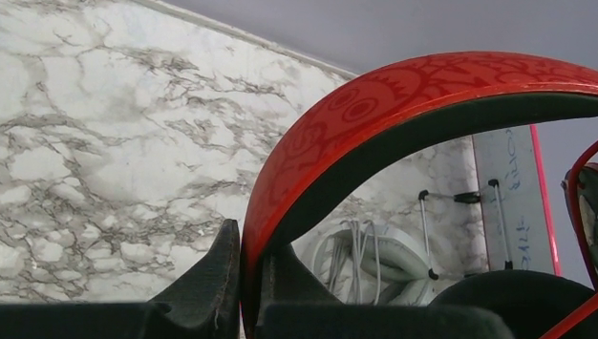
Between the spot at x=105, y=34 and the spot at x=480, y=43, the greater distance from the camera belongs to the spot at x=480, y=43.
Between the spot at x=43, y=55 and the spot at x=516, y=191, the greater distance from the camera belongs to the spot at x=516, y=191.
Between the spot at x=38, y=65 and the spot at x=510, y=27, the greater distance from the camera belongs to the spot at x=510, y=27.
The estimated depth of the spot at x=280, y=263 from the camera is 9.8cm.
